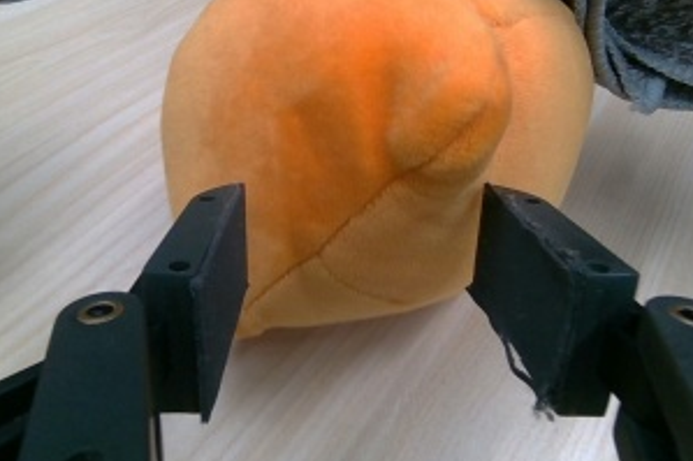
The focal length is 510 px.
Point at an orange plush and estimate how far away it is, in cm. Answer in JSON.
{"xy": [378, 84], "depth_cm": 11.6}
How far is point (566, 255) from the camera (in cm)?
7.6
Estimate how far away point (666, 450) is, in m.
0.061
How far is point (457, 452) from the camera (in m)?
0.151
